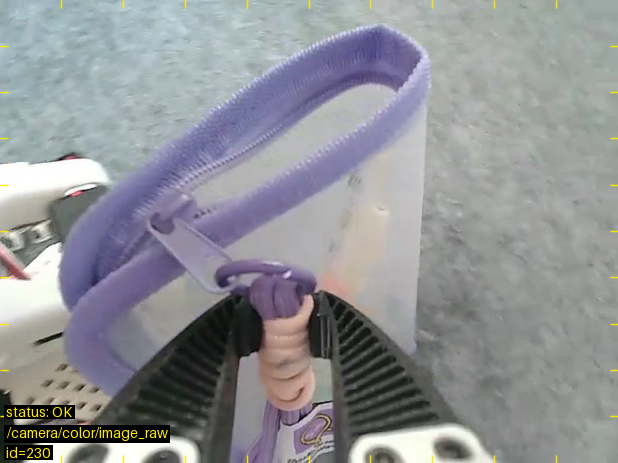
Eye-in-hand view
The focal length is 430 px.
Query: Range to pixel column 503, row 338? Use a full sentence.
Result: The distance between the camera and pixel column 503, row 338 comes out to 288mm.
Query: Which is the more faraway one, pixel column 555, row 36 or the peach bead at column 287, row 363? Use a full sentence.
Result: Of the pair pixel column 555, row 36 and the peach bead at column 287, row 363, the one farther out is pixel column 555, row 36.
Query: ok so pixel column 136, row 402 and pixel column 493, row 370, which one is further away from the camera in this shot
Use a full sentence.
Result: Between pixel column 136, row 402 and pixel column 493, row 370, the greater distance from the camera belongs to pixel column 493, row 370.
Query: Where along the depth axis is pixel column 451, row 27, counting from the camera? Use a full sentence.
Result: The estimated depth of pixel column 451, row 27 from the camera is 378mm.
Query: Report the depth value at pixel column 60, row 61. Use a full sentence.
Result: In camera coordinates, pixel column 60, row 61 has a depth of 354mm.
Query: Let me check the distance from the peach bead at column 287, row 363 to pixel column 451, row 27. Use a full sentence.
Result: The 3D distance between the peach bead at column 287, row 363 and pixel column 451, row 27 comes to 356mm.
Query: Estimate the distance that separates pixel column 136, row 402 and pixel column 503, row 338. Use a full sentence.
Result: A string stretched from pixel column 136, row 402 to pixel column 503, row 338 would measure 262mm.
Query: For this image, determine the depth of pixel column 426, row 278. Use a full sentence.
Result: In this image, the depth of pixel column 426, row 278 is roughly 299mm.
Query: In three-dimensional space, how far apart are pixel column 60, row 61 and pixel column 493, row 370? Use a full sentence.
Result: Pixel column 60, row 61 and pixel column 493, row 370 are 402mm apart.
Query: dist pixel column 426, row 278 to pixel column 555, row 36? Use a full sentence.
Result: The straight-line distance between pixel column 426, row 278 and pixel column 555, row 36 is 257mm.
